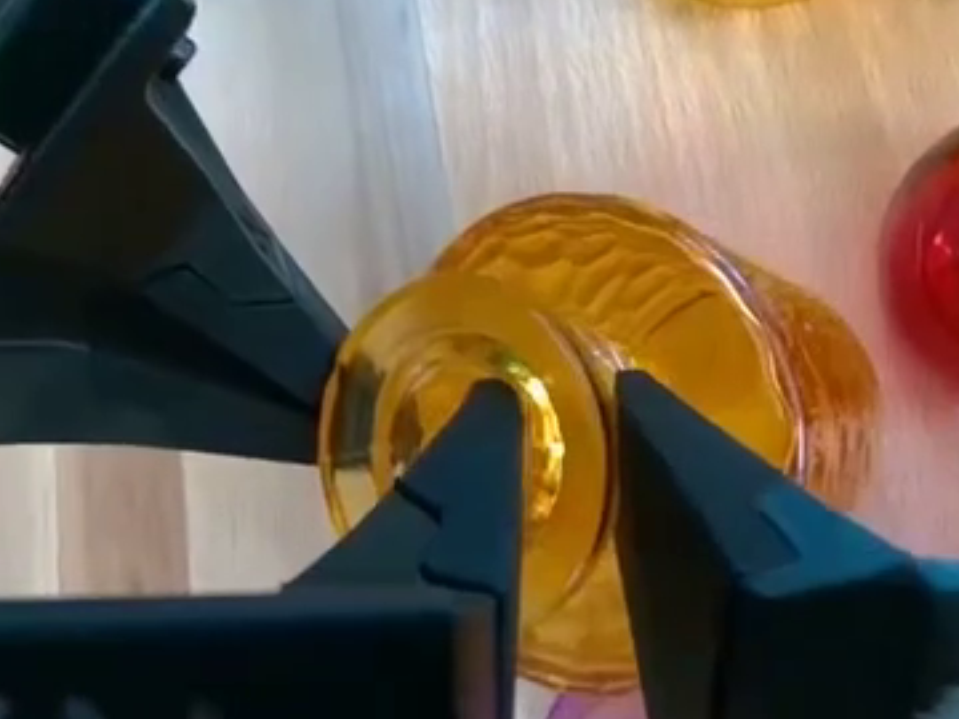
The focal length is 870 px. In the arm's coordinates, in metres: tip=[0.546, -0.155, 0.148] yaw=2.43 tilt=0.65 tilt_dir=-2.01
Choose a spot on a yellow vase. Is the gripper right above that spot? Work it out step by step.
Yellow vase: pixel (579, 291)
Where the gripper would land: (566, 413)
Offset right in the picture: about 0.002 m
Offset up in the picture: about 0.016 m
Picture right, in the arm's axes = (cos(yaw), sin(yaw)) = (cos(2.43), sin(2.43)) = (-0.757, 0.653)
Picture up, in the arm's axes = (-sin(yaw), cos(yaw)) = (-0.653, -0.757)
Move = offset right * picture right + offset up * picture up = 0.002 * (-0.757, 0.653) + 0.016 * (-0.653, -0.757) = (-0.012, -0.011) m
New position = tip + move = (0.546, -0.155) + (-0.012, -0.011) = (0.534, -0.166) m
Distance to move = sqrt((-0.012)^2 + (-0.011)^2) = 0.016 m
Lined up (within 0.02 m)? 0.016 < 0.02, so yes
